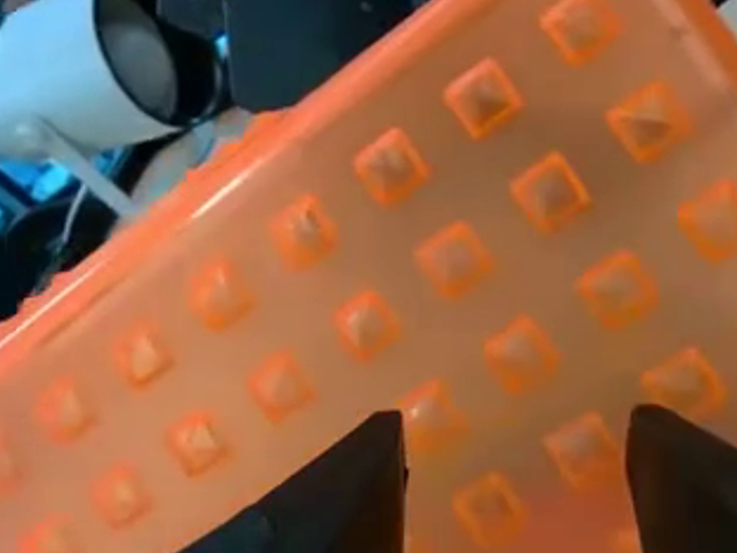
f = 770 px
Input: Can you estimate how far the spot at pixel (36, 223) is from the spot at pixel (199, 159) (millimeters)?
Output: roughly 181 mm
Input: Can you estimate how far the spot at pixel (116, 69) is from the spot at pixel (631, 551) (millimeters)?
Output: roughly 482 mm
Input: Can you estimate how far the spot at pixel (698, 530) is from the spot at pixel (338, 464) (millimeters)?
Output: roughly 40 mm
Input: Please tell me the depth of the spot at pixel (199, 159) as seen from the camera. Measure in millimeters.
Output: roughly 637 mm
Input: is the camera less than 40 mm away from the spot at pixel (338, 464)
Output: no
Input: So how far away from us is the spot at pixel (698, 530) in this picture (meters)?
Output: roughly 0.078 m
